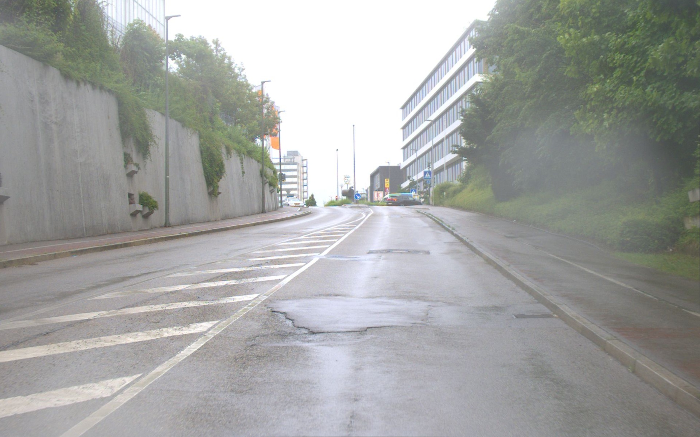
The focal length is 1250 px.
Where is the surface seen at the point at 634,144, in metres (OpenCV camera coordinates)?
(7.31, -1.77, 31.79)

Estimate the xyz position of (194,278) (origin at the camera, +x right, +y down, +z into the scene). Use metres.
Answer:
(-2.64, 1.10, 21.49)

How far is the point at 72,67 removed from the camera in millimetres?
37843

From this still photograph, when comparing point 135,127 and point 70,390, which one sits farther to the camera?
point 135,127

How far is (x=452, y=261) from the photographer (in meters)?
26.1

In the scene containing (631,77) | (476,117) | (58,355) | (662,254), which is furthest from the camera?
(476,117)

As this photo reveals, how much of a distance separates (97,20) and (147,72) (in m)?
7.35

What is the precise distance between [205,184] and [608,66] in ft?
85.1

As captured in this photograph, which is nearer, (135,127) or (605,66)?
(605,66)

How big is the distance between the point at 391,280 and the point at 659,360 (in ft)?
33.2

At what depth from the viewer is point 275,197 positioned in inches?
3020

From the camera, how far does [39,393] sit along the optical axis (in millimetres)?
9306

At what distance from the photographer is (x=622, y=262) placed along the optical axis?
23.7 m

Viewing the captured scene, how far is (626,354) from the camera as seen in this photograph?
11.4 metres

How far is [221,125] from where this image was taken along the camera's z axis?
58887 mm

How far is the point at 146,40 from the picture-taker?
5009 cm

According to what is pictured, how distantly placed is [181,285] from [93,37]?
25617 mm

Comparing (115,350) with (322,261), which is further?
(322,261)

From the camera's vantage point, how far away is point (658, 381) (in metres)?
9.99

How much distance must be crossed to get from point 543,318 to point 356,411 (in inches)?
254

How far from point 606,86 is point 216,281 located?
14.5 m

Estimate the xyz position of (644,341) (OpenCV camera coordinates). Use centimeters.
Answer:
(276, 118, 1162)

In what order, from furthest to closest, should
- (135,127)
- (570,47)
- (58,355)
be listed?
1. (135,127)
2. (570,47)
3. (58,355)
